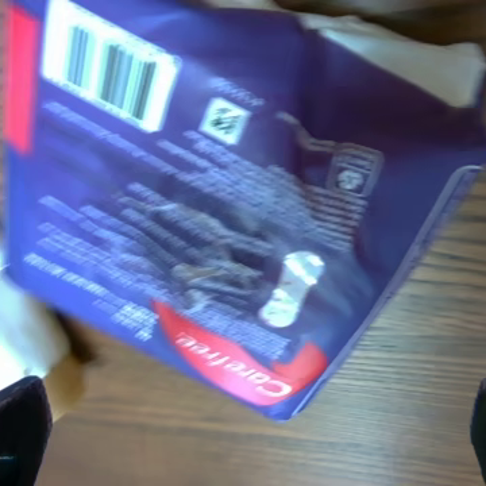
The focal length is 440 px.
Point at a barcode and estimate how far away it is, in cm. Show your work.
Position in the image: (104, 62)
Opposite edges: (46, 34), (170, 98)
Size in the image = sqrt((170 - 46)^2 + (98 - 34)^2) = 140 px
Actual size: about 3.5 cm
Depth = focal length * actual size / size in the image = 440 * 3.5 / 140 = 11.0 cm
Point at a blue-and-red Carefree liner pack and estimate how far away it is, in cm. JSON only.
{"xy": [249, 150], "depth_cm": 11.0}
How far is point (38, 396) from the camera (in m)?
0.091
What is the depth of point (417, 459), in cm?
23.4
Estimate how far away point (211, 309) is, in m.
0.140
